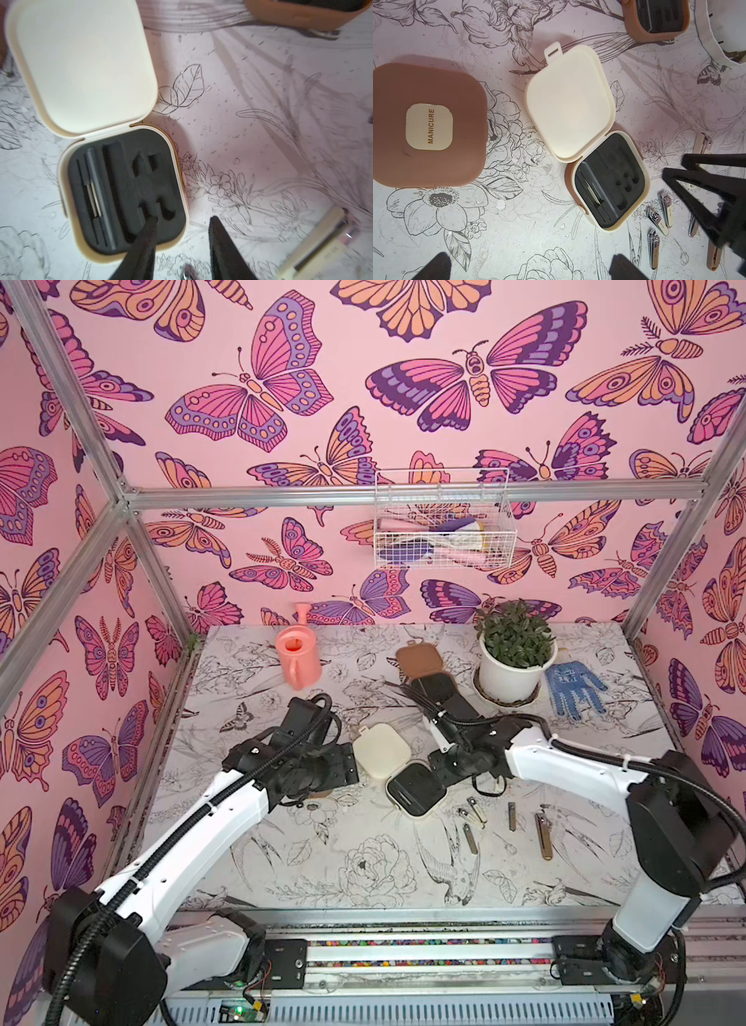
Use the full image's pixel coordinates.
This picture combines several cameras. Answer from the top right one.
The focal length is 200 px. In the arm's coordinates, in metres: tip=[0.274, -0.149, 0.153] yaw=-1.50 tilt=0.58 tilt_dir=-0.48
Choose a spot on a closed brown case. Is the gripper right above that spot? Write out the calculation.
Closed brown case: pixel (424, 131)
Where the gripper would land: (492, 202)
Offset right in the image ≈ -0.068 m
Offset up in the image ≈ 0.074 m
Image right, in the arm's axes = (cos(yaw), sin(yaw)) = (cos(-1.50), sin(-1.50)) = (0.071, -0.997)
Image up, in the arm's axes = (-sin(yaw), cos(yaw)) = (0.997, 0.071)
Move = offset right × image right + offset up × image up = -0.068 × (0.071, -0.997) + 0.074 × (0.997, 0.071) = (0.069, 0.073) m
Goal = tip + move = (0.274, -0.149) + (0.069, 0.073) = (0.343, -0.076) m
Length of the move = √(0.069² + 0.073²) = 0.100 m
Lined up (within 0.02 m)? 0.100 ≥ 0.02, so no
